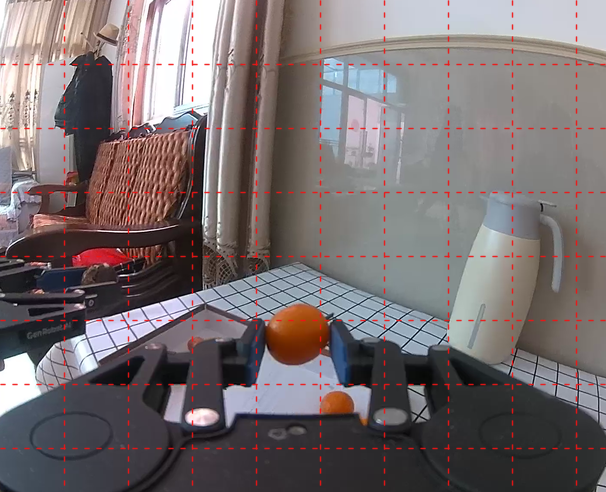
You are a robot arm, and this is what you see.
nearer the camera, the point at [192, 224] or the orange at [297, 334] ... the orange at [297, 334]
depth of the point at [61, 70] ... 2.096 m
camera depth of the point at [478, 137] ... 0.497 m
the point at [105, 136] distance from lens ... 1.880 m
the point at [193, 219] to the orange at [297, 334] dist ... 0.865 m
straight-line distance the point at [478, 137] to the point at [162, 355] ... 0.595 m
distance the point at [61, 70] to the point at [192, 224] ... 2.886 m
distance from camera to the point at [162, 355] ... 0.082 m
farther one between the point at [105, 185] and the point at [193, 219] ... the point at [105, 185]
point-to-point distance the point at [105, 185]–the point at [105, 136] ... 0.565 m
